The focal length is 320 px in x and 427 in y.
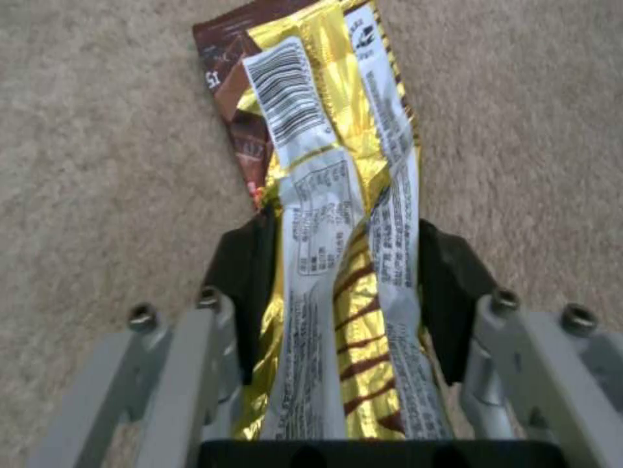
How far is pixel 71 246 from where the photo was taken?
4.46 inches

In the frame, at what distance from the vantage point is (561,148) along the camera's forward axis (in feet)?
0.56

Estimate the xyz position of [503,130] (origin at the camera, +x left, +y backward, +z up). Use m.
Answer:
(-0.098, -0.162, 0.040)

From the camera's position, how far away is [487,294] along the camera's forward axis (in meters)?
0.09

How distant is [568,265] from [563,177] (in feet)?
0.12

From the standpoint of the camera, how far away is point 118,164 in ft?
0.41

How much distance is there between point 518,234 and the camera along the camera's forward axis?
0.15 m

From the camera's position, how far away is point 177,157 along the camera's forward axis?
12.8 cm

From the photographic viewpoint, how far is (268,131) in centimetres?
12.4

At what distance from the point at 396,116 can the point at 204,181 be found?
0.08 m

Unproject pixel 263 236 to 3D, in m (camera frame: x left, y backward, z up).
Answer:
(0.017, -0.109, 0.000)

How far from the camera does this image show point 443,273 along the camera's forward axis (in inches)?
4.04

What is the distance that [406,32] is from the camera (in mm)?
160

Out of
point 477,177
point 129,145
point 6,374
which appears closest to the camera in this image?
point 6,374

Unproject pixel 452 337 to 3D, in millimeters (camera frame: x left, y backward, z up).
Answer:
(-43, -97, -23)

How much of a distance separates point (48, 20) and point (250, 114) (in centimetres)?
8.9

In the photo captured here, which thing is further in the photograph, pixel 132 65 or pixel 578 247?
pixel 578 247

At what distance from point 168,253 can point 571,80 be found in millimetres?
227

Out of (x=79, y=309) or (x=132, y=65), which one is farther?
(x=132, y=65)

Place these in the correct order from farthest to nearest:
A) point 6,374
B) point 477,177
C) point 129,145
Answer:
point 477,177, point 129,145, point 6,374

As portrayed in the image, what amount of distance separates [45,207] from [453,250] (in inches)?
5.69

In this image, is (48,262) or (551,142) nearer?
(48,262)

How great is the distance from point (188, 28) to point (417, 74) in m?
0.11
